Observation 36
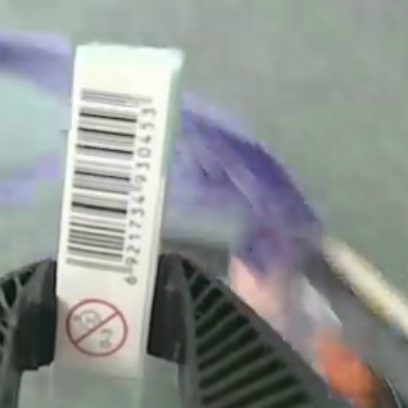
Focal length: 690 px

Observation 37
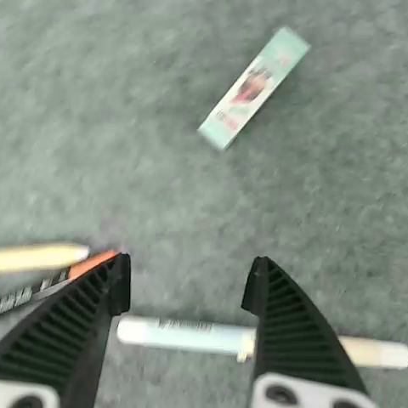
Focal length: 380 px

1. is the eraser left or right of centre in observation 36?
left
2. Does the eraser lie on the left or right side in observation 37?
right
